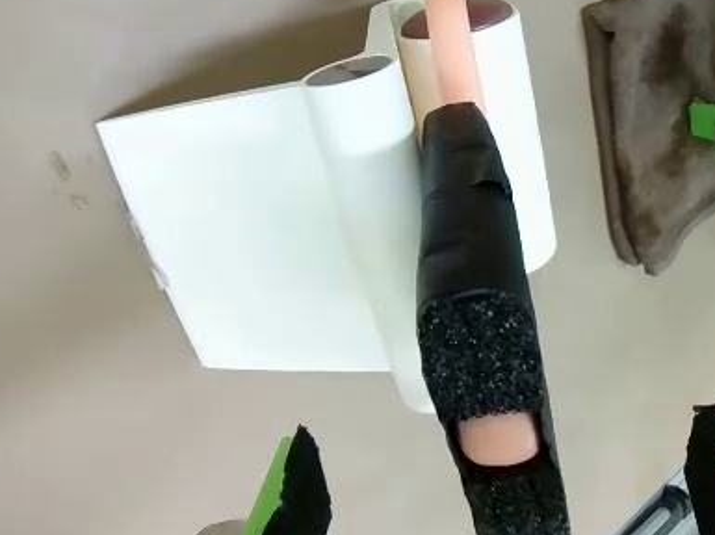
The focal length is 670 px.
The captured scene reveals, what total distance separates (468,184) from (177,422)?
6.97 inches

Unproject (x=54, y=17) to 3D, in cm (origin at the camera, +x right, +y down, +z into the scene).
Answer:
(-10.1, -7.9, 19.6)

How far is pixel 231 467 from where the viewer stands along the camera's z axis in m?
0.284

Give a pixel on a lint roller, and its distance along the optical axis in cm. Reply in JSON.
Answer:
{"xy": [474, 119], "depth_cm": 16.8}

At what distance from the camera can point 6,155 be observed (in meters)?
0.202

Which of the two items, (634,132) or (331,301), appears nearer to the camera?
(331,301)

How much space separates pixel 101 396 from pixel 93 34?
0.432ft

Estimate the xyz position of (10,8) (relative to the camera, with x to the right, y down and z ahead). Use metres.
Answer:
(-0.115, -0.080, 0.187)

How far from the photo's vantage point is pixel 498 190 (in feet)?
0.458

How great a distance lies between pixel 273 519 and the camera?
10.5 cm

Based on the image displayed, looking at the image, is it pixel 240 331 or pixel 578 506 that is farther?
pixel 578 506

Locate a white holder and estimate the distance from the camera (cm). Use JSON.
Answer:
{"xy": [251, 231], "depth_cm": 21.1}

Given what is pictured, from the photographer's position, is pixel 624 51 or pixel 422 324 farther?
pixel 624 51

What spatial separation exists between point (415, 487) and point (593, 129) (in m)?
0.214

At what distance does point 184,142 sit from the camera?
0.202 metres

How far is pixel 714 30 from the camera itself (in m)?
0.352

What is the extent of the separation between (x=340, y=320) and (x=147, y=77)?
0.346 ft

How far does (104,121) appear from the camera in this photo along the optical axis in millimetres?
211

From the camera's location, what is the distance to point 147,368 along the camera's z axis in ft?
0.823
